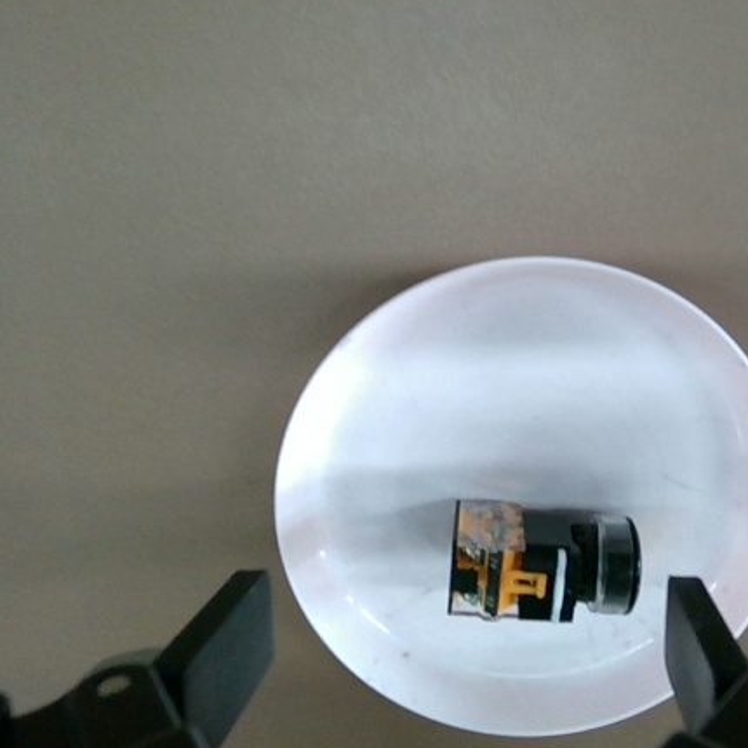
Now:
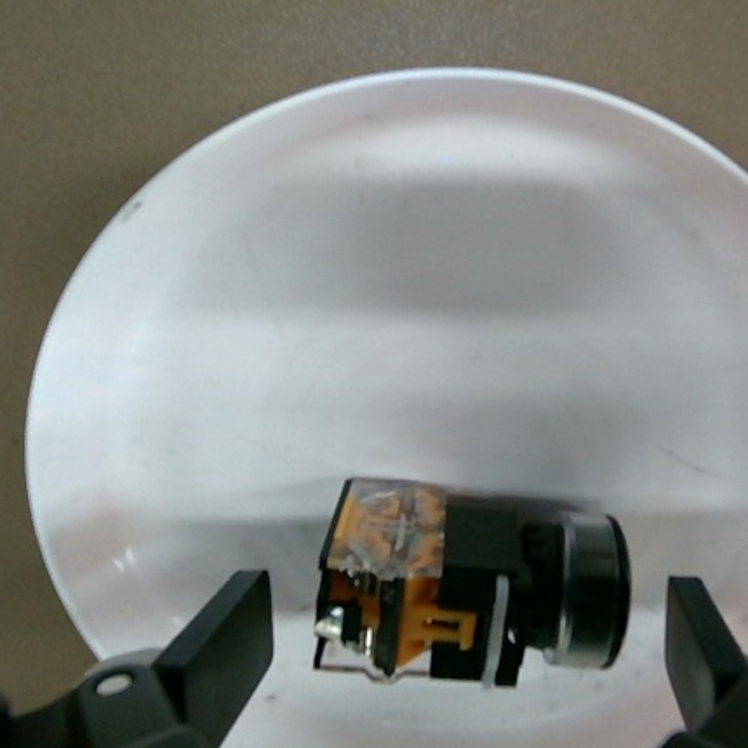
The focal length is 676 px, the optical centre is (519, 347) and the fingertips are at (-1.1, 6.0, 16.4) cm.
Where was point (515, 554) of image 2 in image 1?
[568, 538]
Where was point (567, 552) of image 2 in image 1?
[600, 540]
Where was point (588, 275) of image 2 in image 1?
[604, 364]
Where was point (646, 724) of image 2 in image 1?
[648, 676]
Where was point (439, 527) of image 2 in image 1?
[519, 525]
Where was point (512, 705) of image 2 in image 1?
[570, 635]
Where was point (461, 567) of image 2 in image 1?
[536, 544]
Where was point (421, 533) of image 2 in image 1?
[509, 528]
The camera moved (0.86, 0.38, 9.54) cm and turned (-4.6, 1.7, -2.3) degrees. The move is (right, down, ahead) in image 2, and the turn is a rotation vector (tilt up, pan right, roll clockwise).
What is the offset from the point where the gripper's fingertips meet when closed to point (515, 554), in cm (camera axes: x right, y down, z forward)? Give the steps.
In image 1: (568, 538)
Lens distortion: small
With the camera's turn undone = (568, 538) rotated by (4.6, -1.7, 2.3) degrees = (541, 482)
Disparity in y = 482 - 554 = -72 px
Pixels from centre = 482 - 347 = 135 px
Depth = (focal length * move down - pixels from centre * move ahead) / disparity = (676 * 0.38 - 135 * 9.54) / (-72) = (256.88 - 1287.9) / (-72) = -1031.02 / (-72) = 14.3 cm
Right of the camera = (x - centre x) * depth / focal length = (515 - 519) * 14.3 / 676 = -0.1 cm
Down from the camera = (y - centre y) * depth / focal length = (554 - 347) * 14.3 / 676 = 4.4 cm
Offset = (right, down, depth) - fingertips = (-0.1, 4.4, 14.3) - (-1.1, 6.0, 16.4) = (1.0, -1.6, -2.1) cm
Would closing now pinch that exact spot? no
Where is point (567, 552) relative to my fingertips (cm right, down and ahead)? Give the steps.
In image 1: (600, 540)
Lens distortion: small
With the camera's turn undone = (600, 540) rotated by (4.6, -1.7, 2.3) degrees = (572, 485)
Disparity in y = 485 - 552 = -67 px
Pixels from centre = 485 - 347 = 138 px
Depth = (focal length * move down - pixels from centre * move ahead) / disparity = (676 * 0.38 - 138 * 9.54) / (-67) = (256.88 - 1316.52) / (-67) = -1059.64 / (-67) = 15.8 cm
Right of the camera = (x - centre x) * depth / focal length = (567 - 519) * 15.8 / 676 = 1.1 cm
Down from the camera = (y - centre y) * depth / focal length = (552 - 347) * 15.8 / 676 = 4.8 cm
Offset = (right, down, depth) - fingertips = (1.1, 4.8, 15.8) - (-1.1, 6.0, 16.4) = (2.2, -1.2, -0.6) cm
Would closing now pinch that exact spot? maybe
